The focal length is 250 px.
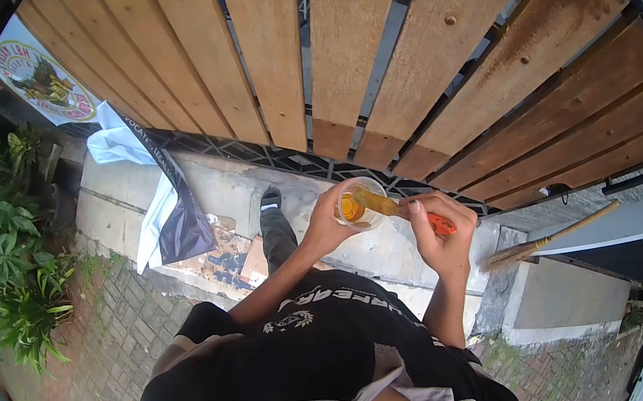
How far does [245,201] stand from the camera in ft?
4.623

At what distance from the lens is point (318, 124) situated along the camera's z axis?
794 mm

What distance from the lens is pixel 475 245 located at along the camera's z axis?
1.378 meters

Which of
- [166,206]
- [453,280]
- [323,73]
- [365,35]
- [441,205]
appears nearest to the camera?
[441,205]

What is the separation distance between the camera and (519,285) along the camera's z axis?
54.36 inches

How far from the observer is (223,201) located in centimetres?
142.5

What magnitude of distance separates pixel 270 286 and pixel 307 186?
1074 millimetres

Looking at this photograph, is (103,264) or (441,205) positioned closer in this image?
(441,205)

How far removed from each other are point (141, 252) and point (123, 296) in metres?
0.488

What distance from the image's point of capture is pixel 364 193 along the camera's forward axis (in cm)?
35.2

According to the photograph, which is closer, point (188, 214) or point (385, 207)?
point (385, 207)

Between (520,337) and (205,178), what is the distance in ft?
8.614

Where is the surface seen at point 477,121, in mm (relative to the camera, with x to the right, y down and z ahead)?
(391, -208, 531)

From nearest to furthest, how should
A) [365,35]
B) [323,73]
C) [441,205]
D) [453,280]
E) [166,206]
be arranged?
[441,205]
[453,280]
[365,35]
[323,73]
[166,206]

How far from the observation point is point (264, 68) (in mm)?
555

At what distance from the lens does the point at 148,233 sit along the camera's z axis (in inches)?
53.26

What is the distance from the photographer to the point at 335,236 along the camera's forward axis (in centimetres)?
41.7

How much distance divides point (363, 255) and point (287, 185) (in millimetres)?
585

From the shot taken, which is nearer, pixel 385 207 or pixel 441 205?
pixel 441 205

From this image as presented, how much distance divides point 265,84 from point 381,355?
2.166 ft

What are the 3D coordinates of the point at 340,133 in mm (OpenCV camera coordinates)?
(64, -227, 835)

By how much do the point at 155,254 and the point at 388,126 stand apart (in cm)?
156.9

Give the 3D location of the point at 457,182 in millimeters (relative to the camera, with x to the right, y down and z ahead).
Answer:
(565, -82, 942)
